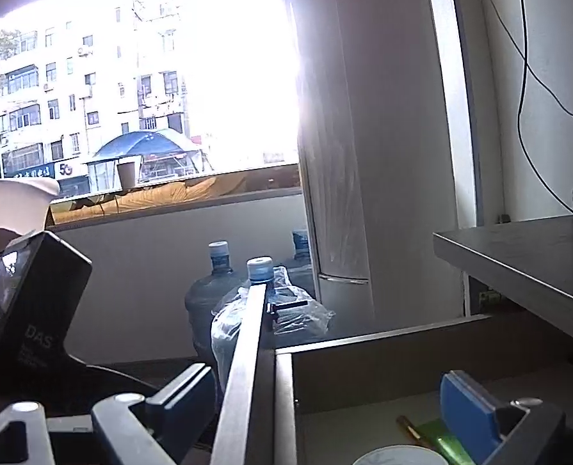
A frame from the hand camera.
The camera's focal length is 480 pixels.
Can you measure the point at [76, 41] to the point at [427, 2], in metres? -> Approx. 2.873 metres.
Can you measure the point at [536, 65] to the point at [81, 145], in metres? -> Approx. 2.988 metres.
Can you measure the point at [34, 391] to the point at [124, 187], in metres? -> Approx. 1.534 metres.
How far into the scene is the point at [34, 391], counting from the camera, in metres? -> Approx. 0.196 metres.
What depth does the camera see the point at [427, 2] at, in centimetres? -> Approx. 99.2 centimetres.
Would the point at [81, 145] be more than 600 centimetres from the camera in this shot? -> No.
